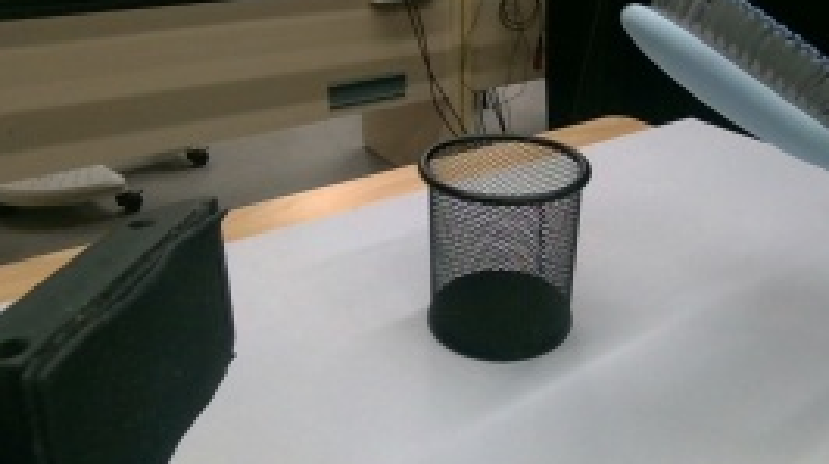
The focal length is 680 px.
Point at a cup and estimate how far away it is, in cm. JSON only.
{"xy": [493, 250], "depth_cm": 33.0}
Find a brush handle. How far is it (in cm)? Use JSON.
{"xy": [718, 82], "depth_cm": 28.3}
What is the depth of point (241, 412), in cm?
32.0
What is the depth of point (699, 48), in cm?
28.3
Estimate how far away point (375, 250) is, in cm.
46.3
